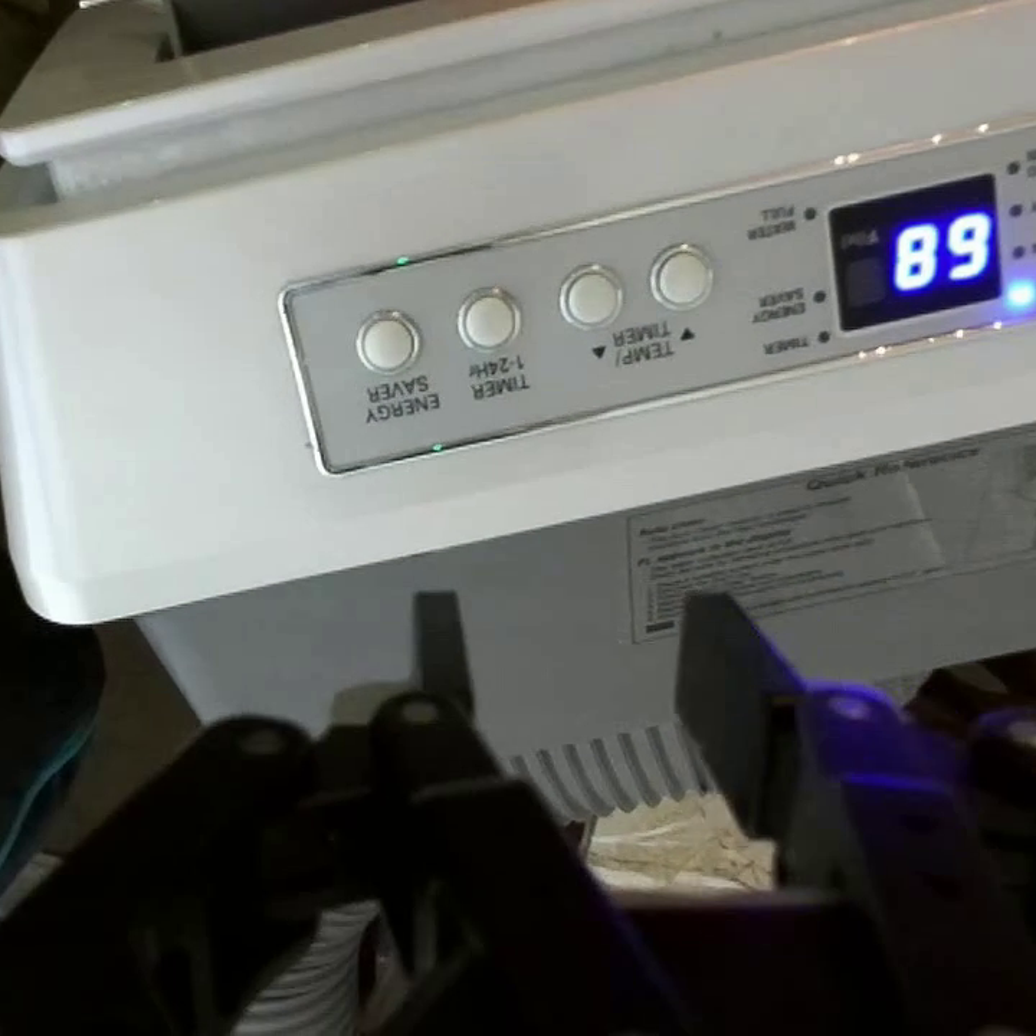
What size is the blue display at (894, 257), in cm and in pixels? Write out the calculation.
Actual size ≈ 3.9 cm
Endpoints: (836, 270), (998, 235)
Size in the image = √((998 − 836)² + (270 − 235)²) = 166 px
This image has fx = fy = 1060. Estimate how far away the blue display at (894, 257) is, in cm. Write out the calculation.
Distance from the camera = focal length × actual size ÷ size in the image = 1060 × 3.9 ÷ 166 = 24.9 cm
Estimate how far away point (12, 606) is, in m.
0.38
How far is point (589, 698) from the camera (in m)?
0.36
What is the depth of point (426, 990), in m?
0.09
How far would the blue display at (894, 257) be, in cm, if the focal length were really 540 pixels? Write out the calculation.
Distance from the camera = focal length × actual size ÷ size in the image = 540 × 3.9 ÷ 166 = 12.7 cm
